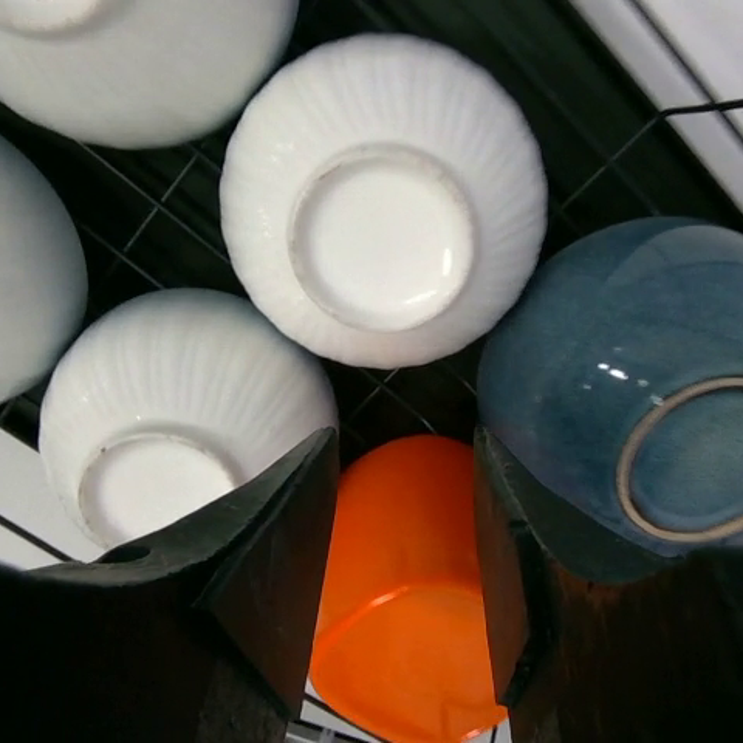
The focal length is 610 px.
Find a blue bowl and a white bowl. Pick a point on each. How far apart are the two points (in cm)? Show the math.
Blue bowl: at (675, 389), depth: about 19.2 cm
White bowl: at (383, 217), depth: about 17.0 cm
Gap across the image: about 10.3 cm
Depth gap = 19.2 - 17.0 = 2.2 cm
Total distance = sqrt(gap across the image^2 + depth gap^2) = sqrt(10.3^2 + 2.2^2) = 10.5 cm
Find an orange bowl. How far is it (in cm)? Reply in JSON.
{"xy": [412, 621], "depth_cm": 20.8}
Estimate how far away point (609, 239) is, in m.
0.218
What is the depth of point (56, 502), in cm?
34.0
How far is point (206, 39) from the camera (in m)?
0.168
